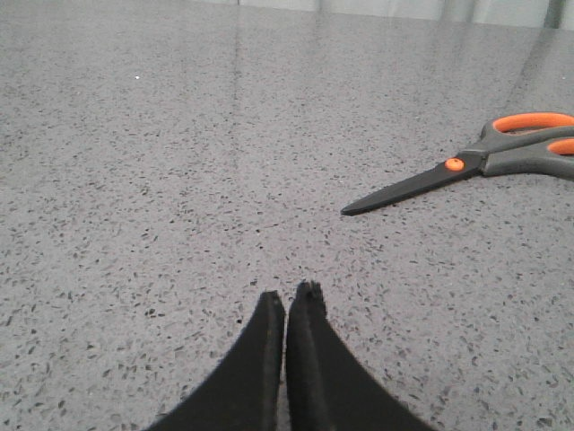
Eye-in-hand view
### Which is at a greater distance from the camera, the spot at pixel 289,335 or the spot at pixel 496,307?
The spot at pixel 496,307

### What's the depth of the spot at pixel 217,278 in this frame, in cm?
18 centimetres

### In terms of distance from the camera, does the spot at pixel 121,245 exceed the spot at pixel 275,361?
Yes

### I want to know how far the spot at pixel 496,307 is from the spot at pixel 121,245. (Unit: cm)
16 centimetres

### What's the camera depth reading for the spot at pixel 181,268, in cm?
18 centimetres

